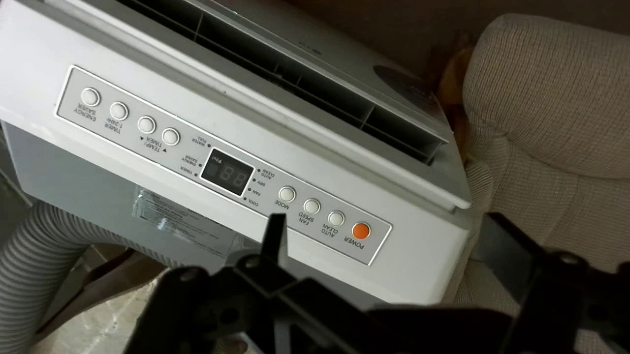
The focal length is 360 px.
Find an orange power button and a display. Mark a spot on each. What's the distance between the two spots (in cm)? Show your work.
Orange power button: pixel (361, 231), depth ≈ 33.7 cm
Display: pixel (228, 172), depth ≈ 32.5 cm
Offset in the image plane ≈ 13.3 cm
Depth offset = 33.7 - 32.5 = 1.2 cm
Straight-line distance = √(offset in the image plane² + depth offset²) = √(13.3² + 1.2²) = 13.4 cm
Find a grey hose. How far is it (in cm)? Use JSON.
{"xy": [30, 280], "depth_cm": 69.6}
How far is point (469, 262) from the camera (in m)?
0.778
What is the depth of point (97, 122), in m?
0.313
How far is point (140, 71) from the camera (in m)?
0.304
